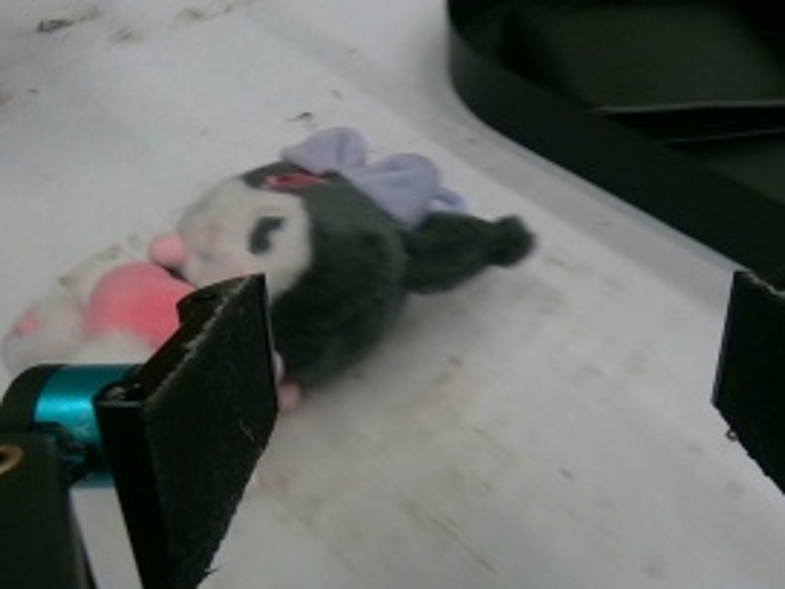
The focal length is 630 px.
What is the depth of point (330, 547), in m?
0.161
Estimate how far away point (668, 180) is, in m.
0.217
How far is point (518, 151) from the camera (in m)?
0.257
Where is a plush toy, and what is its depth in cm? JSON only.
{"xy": [359, 238], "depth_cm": 16.0}
